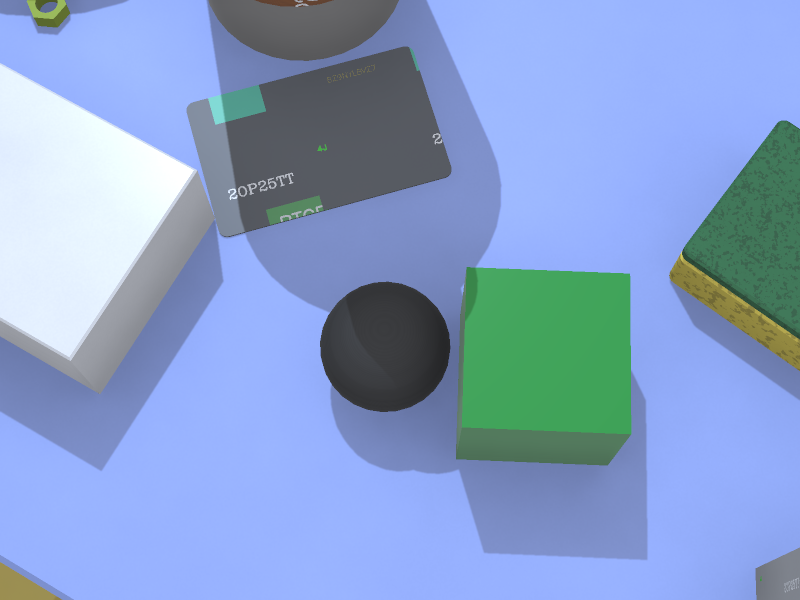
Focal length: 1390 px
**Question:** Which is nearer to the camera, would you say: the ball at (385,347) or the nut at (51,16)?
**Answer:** The ball

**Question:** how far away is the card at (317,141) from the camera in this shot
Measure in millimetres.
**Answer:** 502 millimeters

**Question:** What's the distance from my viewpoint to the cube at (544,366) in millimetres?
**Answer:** 425 millimeters

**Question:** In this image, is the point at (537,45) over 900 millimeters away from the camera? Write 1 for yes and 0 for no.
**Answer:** 0

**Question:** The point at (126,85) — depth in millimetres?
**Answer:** 510 millimeters

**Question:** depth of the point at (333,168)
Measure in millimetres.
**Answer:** 499 millimeters

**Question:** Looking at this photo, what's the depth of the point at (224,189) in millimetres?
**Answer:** 497 millimeters

